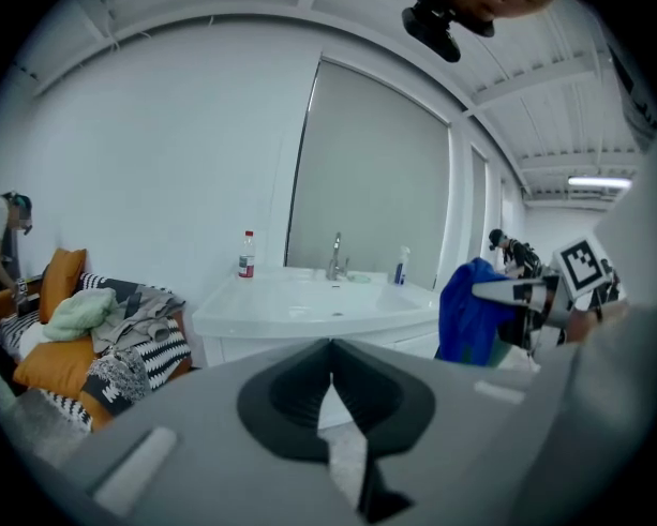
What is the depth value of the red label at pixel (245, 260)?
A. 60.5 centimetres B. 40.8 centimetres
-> A
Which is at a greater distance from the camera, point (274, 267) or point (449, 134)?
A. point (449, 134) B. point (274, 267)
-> A
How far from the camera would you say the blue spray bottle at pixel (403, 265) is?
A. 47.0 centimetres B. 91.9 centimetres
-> B
